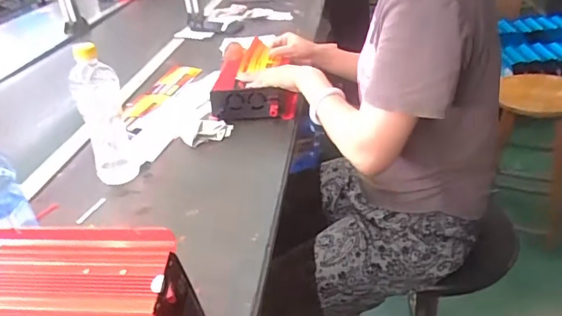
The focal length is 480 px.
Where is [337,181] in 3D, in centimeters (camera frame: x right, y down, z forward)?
(11.9, 5.0, 101.0)

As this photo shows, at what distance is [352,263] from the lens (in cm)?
82.8

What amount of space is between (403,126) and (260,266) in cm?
27.1

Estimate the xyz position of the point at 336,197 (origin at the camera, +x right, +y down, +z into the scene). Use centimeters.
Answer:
(11.5, 8.2, 99.6)

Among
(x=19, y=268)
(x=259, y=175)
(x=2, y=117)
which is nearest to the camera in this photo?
(x=19, y=268)

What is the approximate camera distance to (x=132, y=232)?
38.9 centimetres

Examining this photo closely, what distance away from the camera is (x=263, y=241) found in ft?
1.990

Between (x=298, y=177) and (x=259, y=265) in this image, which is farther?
(x=298, y=177)

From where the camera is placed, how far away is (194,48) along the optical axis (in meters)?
1.145

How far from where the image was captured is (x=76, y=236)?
1.327 feet

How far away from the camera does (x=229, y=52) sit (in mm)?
1055

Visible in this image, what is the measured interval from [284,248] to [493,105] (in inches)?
23.39

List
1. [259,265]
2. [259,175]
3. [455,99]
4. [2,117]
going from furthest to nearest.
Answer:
[2,117] > [259,175] > [455,99] > [259,265]

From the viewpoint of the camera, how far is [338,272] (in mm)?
837

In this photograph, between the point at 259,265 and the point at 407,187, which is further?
the point at 407,187

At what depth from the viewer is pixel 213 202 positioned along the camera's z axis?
69.0cm

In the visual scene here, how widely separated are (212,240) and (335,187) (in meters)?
0.458

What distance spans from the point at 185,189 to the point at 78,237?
0.319 m

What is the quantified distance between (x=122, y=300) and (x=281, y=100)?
1.903 ft

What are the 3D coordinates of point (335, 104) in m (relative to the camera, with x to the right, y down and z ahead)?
(0.087, -0.085, 0.762)

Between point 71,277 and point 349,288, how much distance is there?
0.560 metres

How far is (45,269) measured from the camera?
386mm

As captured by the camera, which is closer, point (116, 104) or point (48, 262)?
point (48, 262)
